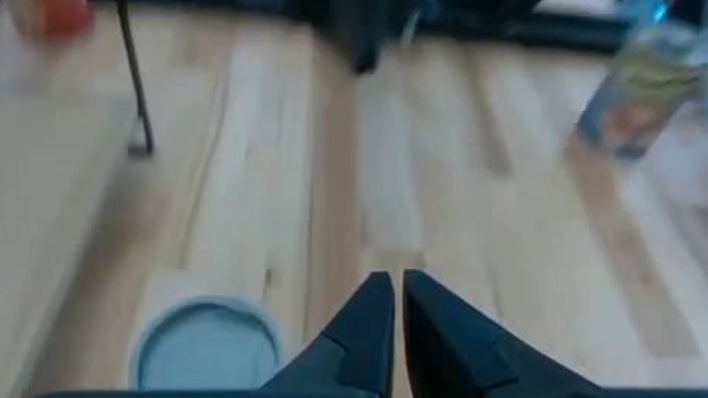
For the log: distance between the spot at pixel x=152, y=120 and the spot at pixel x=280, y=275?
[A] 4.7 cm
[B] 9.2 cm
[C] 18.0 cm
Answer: C
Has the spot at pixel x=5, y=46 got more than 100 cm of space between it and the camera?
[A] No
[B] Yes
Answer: A
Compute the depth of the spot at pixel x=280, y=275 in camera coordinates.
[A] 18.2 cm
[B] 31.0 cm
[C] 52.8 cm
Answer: B
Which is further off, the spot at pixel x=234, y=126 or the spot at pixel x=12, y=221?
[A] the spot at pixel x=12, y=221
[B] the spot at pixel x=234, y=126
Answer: B
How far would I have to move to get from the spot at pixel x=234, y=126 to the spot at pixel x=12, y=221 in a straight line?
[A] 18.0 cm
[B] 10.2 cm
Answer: A
